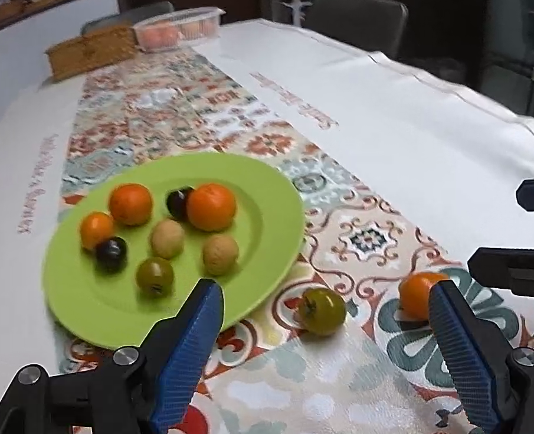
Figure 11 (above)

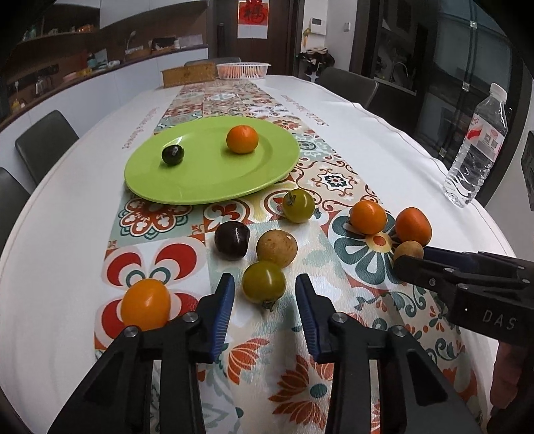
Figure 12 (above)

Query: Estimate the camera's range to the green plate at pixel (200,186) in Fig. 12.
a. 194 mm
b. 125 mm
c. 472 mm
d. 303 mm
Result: a
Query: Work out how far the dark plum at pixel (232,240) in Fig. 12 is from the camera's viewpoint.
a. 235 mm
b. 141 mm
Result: b
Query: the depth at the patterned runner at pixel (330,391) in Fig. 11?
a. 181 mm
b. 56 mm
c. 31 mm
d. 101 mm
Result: a
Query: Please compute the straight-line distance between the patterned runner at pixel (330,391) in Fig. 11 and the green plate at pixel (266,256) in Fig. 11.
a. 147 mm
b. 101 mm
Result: b
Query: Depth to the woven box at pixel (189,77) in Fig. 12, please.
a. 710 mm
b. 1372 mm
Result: a
